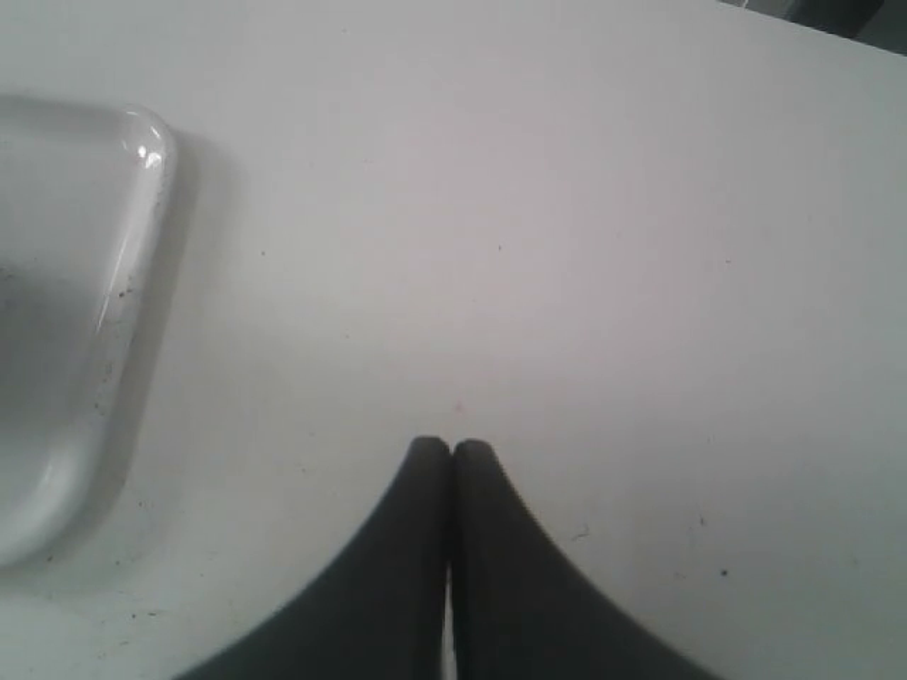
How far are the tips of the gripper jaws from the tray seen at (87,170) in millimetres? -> 250
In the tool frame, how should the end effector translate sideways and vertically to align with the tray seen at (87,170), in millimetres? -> 151 left; 23 up
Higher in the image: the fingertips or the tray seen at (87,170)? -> the tray seen at (87,170)
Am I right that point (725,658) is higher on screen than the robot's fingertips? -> no
